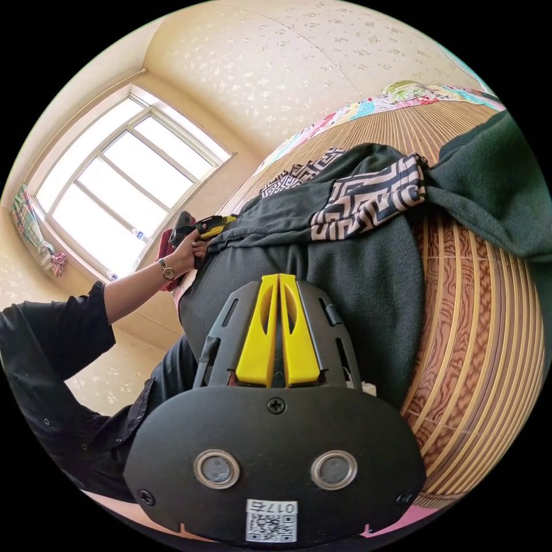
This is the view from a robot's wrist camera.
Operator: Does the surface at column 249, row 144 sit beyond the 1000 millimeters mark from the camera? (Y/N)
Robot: Y
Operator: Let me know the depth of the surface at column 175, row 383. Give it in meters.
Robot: approx. 0.365 meters
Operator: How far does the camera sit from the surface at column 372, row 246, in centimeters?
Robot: approx. 12.8 centimeters
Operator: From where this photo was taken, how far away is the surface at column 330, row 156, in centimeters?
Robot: approx. 28.5 centimeters
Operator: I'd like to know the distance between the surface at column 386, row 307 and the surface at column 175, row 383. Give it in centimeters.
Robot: approx. 53.5 centimeters
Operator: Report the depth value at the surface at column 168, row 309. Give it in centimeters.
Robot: approx. 152.6 centimeters
